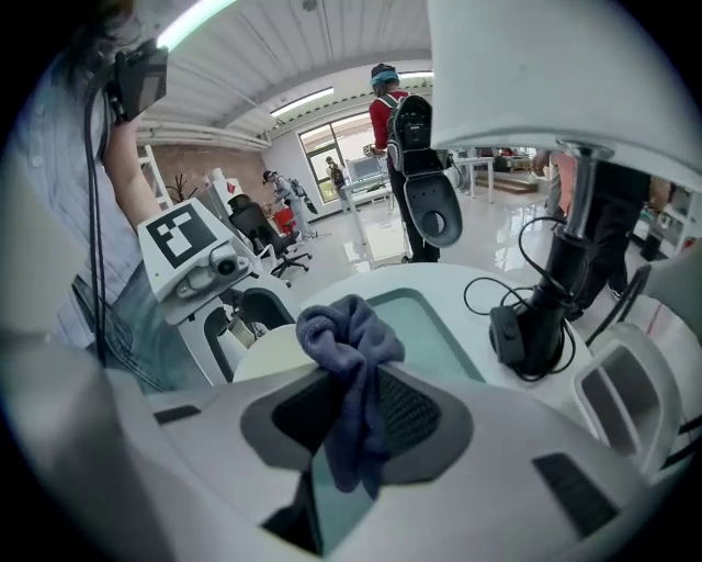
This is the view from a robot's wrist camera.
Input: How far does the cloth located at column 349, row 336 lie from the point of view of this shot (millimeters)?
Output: Somewhere near 105 mm.
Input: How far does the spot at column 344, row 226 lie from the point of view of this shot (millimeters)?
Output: Somewhere near 3372 mm.
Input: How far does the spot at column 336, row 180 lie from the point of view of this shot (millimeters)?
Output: Somewhere near 3487 mm.
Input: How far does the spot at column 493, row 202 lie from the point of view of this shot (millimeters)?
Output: Somewhere near 2136 mm.
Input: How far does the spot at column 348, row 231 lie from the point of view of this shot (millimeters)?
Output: Somewhere near 3113 mm.
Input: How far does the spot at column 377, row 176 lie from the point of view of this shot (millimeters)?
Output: Somewhere near 1640 mm.
